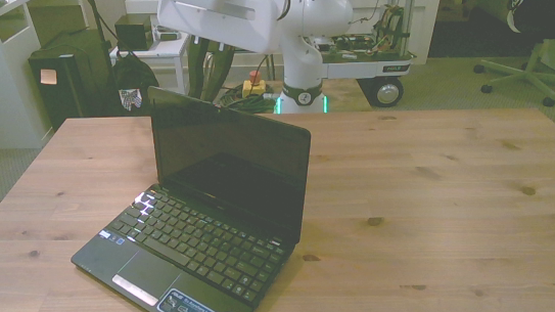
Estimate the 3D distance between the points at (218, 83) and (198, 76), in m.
0.045
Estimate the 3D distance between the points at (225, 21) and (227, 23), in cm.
0.4
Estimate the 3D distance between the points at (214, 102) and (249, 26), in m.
0.130
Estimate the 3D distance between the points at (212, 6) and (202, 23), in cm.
2.6
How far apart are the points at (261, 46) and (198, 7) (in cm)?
11.6
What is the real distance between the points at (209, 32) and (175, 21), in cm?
6.3
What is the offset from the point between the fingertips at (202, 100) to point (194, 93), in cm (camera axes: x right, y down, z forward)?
-1.3, -1.1, 0.1
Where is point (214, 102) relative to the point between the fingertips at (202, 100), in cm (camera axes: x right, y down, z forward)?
1.9, 0.5, -1.3
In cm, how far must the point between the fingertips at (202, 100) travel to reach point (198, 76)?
3.8
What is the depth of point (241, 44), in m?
0.548
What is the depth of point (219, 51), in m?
0.575
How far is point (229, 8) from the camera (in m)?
0.550
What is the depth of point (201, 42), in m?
0.591
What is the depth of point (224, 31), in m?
0.557
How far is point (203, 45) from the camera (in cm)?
59.8
